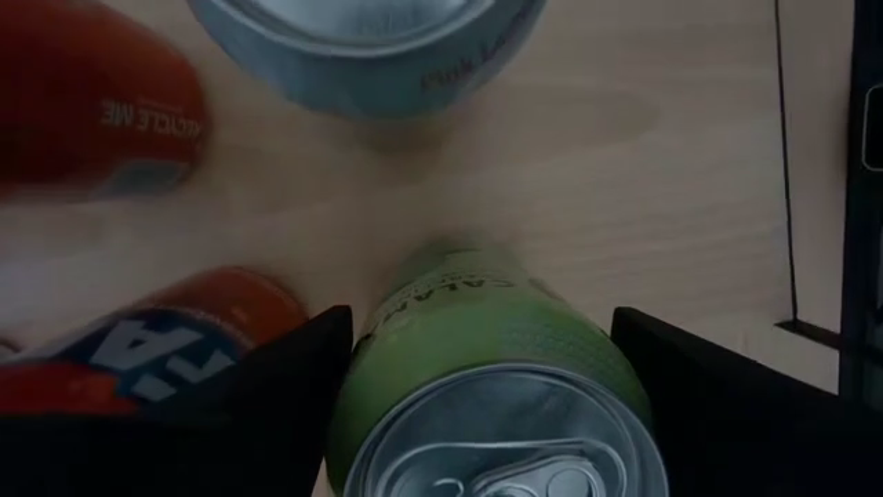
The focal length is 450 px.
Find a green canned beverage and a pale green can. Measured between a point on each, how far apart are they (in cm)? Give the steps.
Green canned beverage: pixel (494, 406), depth ≈ 7.1 cm
Pale green can: pixel (471, 316), depth ≈ 7.8 cm
Offset across the image ≈ 1.4 cm
Depth offset = 7.8 − 7.1 = 0.7 cm
Total distance = √(offset across the image² + depth offset²) = √(1.4² + 0.7²) = 1.6 cm
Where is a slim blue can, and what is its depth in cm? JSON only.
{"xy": [378, 60], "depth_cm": 6.5}
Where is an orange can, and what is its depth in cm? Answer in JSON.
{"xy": [102, 98], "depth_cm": 11.4}
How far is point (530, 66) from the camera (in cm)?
17.9
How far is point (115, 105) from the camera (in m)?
0.119
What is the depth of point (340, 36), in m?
0.063
